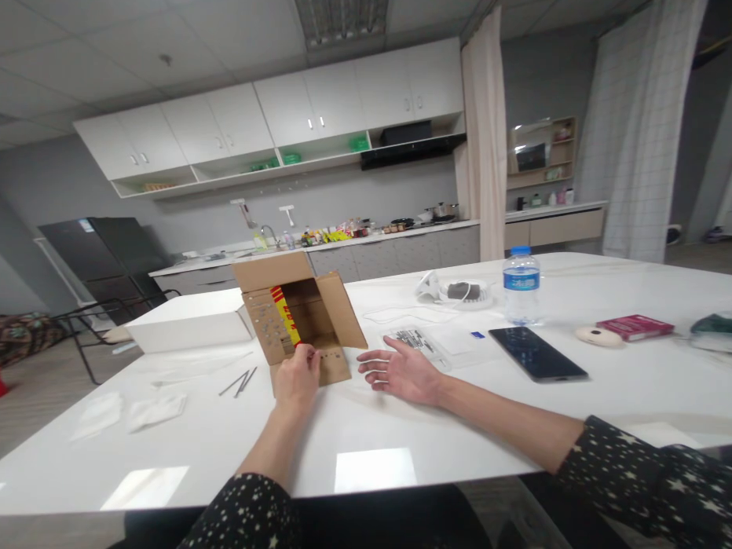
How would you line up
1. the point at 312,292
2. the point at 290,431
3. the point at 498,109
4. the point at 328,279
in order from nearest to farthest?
the point at 290,431 → the point at 328,279 → the point at 312,292 → the point at 498,109

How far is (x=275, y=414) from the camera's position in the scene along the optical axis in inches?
13.62

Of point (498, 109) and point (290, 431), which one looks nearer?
point (290, 431)

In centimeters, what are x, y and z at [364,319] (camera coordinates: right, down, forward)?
(-0.6, 17.8, 73.2)

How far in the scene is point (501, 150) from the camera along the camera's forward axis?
187.4 cm

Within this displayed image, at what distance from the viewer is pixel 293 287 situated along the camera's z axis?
0.655 m

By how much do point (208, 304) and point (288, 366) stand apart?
1.502ft

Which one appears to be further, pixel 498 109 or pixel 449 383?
pixel 498 109

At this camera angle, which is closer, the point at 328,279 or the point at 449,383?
the point at 449,383

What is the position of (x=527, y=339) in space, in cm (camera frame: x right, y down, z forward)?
(37.0, 20.1, 59.2)

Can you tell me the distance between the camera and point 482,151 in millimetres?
2014

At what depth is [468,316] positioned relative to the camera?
648 millimetres

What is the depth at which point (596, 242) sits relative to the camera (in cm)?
276.7

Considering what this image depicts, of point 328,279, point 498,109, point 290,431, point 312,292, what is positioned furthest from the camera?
point 498,109

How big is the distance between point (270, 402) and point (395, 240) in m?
2.056

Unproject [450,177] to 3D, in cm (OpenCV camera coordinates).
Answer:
(85.7, -131.9, 260.0)

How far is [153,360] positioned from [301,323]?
1.511ft

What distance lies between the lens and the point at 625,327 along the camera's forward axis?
50.0cm

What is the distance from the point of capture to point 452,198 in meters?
2.612

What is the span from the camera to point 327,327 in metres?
0.615

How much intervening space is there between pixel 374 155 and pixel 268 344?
2352 millimetres

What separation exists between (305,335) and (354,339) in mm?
214

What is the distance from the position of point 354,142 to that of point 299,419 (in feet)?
8.719
